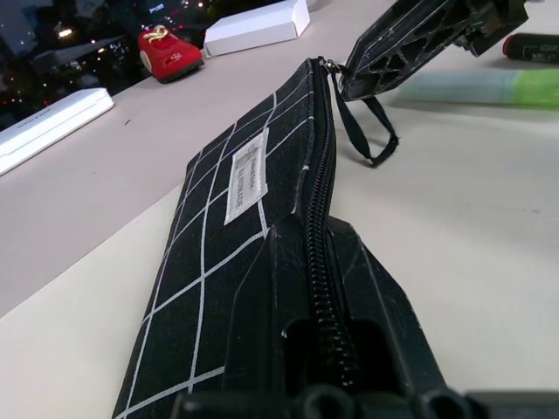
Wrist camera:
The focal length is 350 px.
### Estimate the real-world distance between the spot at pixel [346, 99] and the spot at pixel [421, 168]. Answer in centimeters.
5.6 cm

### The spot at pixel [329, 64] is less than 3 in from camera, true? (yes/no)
No

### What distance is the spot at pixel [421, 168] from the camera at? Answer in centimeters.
19.1 cm

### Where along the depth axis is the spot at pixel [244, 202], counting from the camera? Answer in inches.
5.8 in

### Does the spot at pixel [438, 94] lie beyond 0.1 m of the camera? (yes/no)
Yes

